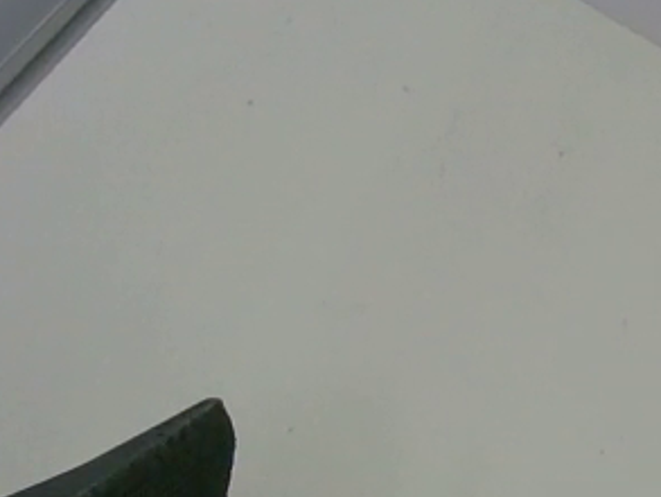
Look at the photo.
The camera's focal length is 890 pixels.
front-most of the point at (x=513, y=161), the point at (x=240, y=333): point at (x=240, y=333)
range delta the point at (x=499, y=141) minus the point at (x=470, y=333) (cm): 10.7
true distance the point at (x=499, y=141) to the point at (x=470, y=333) (cm): 17.6
the point at (x=183, y=168) z distance from camera (cm): 56.3
depth reading for the point at (x=233, y=123) (cm): 59.5
